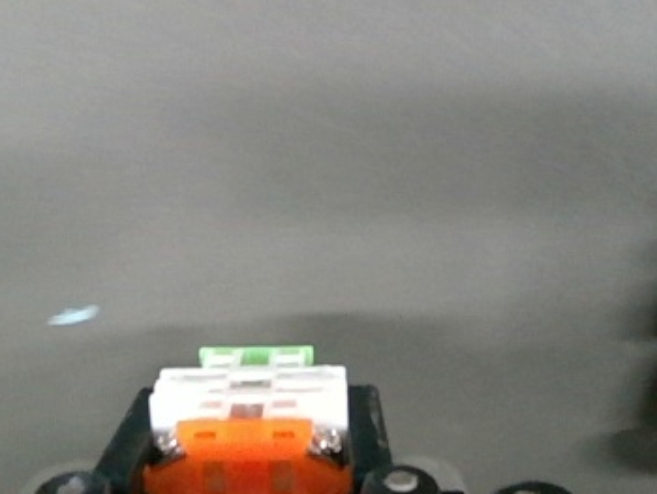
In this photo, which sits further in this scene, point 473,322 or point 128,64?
point 473,322

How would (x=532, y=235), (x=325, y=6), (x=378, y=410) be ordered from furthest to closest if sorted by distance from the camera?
(x=532, y=235) → (x=325, y=6) → (x=378, y=410)

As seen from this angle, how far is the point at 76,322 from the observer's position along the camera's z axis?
19.5 cm

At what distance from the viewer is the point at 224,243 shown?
0.621 ft

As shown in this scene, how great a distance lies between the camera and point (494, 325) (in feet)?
0.657

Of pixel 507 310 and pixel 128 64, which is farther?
pixel 507 310

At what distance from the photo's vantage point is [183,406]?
13.2cm

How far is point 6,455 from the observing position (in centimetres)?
20.6

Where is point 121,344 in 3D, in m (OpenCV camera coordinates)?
(-0.056, 0.026, 0.197)

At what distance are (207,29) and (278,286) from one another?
0.069m

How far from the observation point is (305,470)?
0.126 metres

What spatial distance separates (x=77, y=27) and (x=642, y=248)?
0.155 metres

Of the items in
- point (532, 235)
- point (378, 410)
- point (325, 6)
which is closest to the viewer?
point (378, 410)

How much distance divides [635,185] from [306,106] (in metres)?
0.088

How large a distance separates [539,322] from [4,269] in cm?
14.3

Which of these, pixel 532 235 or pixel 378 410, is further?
pixel 532 235

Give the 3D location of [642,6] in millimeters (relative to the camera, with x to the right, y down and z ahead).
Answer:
(77, -59, 175)

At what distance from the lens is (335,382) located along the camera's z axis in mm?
138

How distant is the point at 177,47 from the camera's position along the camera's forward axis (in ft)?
0.567

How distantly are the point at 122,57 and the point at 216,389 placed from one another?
0.087m

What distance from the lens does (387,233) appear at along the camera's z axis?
19.1 centimetres

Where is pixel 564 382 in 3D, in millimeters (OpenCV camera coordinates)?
(65, 37, 207)
